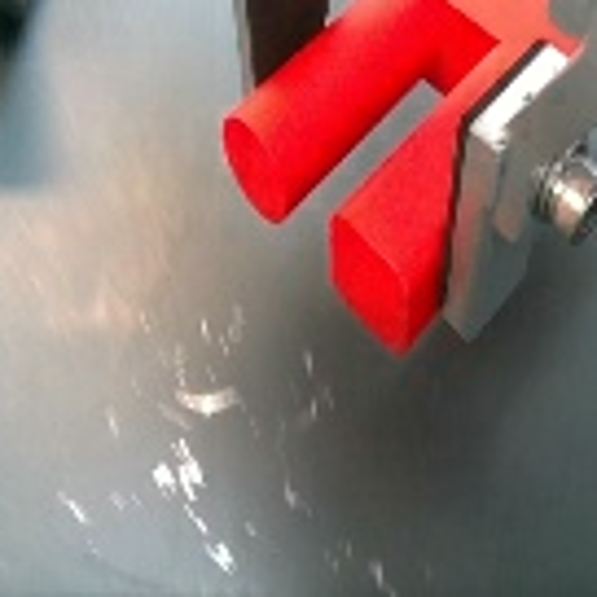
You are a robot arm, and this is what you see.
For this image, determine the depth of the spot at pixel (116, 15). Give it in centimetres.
~23.2 centimeters

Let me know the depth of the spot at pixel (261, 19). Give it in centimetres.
~14.8 centimeters

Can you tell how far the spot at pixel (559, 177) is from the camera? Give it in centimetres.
~10.6 centimeters

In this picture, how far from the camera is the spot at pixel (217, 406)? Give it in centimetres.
~16.6 centimeters

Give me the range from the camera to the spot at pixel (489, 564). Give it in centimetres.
~14.4 centimeters

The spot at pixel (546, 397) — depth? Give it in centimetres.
~16.1 centimeters

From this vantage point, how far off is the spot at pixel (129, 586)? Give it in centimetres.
~14.8 centimeters

